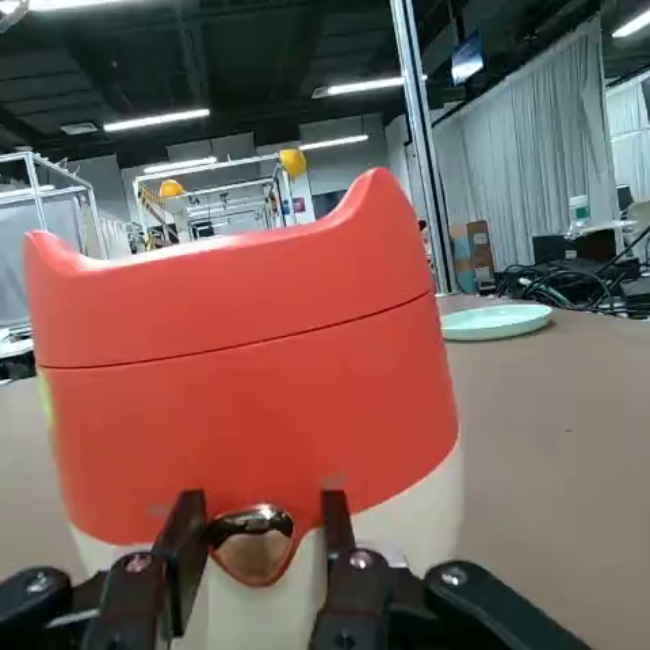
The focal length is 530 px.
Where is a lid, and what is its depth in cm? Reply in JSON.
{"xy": [255, 287], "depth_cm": 16.3}
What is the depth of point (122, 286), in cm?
16.6
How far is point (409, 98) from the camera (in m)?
1.29
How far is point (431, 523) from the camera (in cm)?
20.2
